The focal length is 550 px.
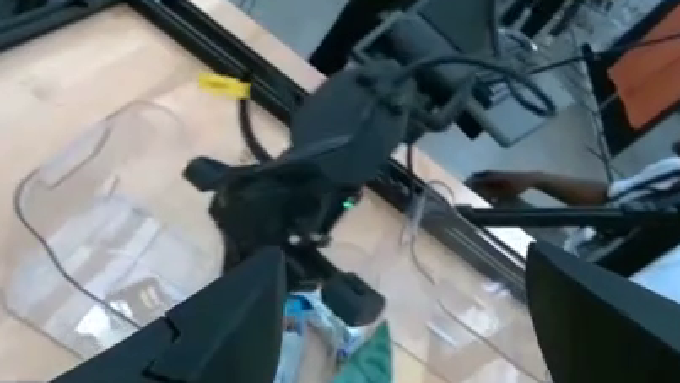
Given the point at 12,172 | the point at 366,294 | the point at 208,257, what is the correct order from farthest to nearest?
the point at 208,257
the point at 12,172
the point at 366,294

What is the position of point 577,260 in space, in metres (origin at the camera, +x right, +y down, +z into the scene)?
(0.041, 0.012, 0.094)

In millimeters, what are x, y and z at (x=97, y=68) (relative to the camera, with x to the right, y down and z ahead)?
(-263, -134, 590)

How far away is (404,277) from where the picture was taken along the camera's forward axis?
2.204 feet

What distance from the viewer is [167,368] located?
0.062m

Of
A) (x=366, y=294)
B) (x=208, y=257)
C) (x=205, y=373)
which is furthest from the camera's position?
(x=208, y=257)

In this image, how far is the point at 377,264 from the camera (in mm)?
656

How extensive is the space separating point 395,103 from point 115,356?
0.883 ft

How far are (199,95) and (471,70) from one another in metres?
0.388

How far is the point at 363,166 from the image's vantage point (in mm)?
323

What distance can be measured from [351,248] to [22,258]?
1.123 feet

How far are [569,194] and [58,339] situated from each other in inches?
58.24

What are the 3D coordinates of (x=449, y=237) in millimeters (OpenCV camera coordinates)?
(153, 63, 764)

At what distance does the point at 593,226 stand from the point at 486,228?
0.144 meters

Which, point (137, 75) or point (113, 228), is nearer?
point (113, 228)

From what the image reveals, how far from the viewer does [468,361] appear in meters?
0.642

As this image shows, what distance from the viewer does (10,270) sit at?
40.8 centimetres

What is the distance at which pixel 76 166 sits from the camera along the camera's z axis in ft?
1.633

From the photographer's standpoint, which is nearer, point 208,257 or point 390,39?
point 390,39

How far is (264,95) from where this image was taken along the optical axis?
72.6 cm

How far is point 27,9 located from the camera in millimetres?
625

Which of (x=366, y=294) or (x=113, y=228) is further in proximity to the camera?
(x=113, y=228)

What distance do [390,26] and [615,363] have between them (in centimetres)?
33.2
